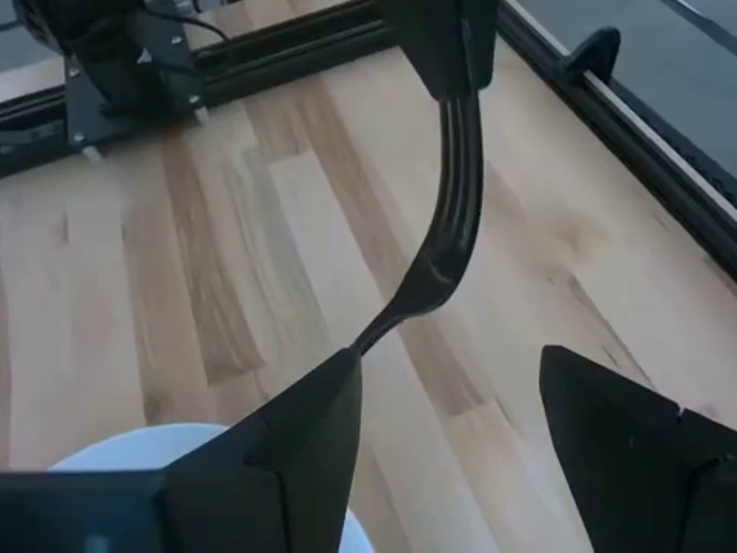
Who's farther from the camera here, the spot at (86, 56) or the spot at (307, 346)?
Options: the spot at (86, 56) | the spot at (307, 346)
Answer: the spot at (86, 56)
How far into the scene is the spot at (699, 384), counting from the camera?
Options: 164 mm | 289 mm
Answer: 289 mm
Which is farther out, the spot at (224, 357) or the spot at (226, 88)?
Options: the spot at (224, 357) | the spot at (226, 88)
Answer: the spot at (226, 88)
What depth would a depth sensor at the camera report for the spot at (97, 178)?
Options: 122 mm | 468 mm | 299 mm | 191 mm
Answer: 468 mm
Find out if the spot at (209, 203) is farther than 330 mm from the camera
Options: Yes | No
Answer: Yes
I'm wondering how far the spot at (86, 56) is from the spot at (307, 346).
Options: 183 mm | 308 mm | 518 mm | 109 mm
Answer: 308 mm
Estimate how far the spot at (224, 357) lies from the spot at (226, 88) in the physical scene.
Options: 287 mm | 541 mm
Answer: 287 mm
